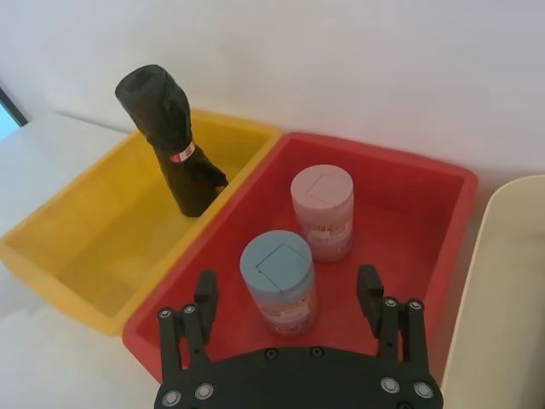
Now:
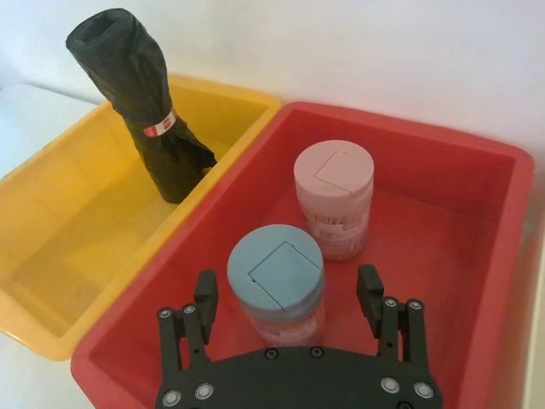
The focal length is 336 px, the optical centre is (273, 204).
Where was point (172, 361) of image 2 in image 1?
on the gripper
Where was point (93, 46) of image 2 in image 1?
[136, 95]
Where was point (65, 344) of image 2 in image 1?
[116, 323]
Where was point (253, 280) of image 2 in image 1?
[259, 271]
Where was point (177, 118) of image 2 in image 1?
[196, 146]
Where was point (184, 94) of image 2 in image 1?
[200, 125]
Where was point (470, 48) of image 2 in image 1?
[424, 94]
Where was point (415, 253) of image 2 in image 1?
[391, 255]
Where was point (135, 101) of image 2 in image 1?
[165, 135]
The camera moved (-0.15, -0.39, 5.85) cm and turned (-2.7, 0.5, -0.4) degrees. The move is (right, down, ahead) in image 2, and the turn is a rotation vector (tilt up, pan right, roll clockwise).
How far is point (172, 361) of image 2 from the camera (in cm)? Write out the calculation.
Match in image 1: it moves with the camera, so can't triangulate
Depth ≈ 12.6 cm
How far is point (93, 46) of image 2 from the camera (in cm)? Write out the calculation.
Match in image 1: (136, 95)
Lens distortion: small
With the camera's turn undone = (136, 95) rotated by (2.7, -0.5, 0.4) degrees = (131, 76)
Disparity in x = 131 - 93 = 38 px
Pixels from centre = 131 - 273 = -142 px
Depth = (focal length * move right - pixels from centre * move ahead) / disparity = (336 * (-0.15) - (-142) * 5.85) / 38 = (-50.4 - (-830.7)) / 38 = 780.3 / 38 = 20.5 cm
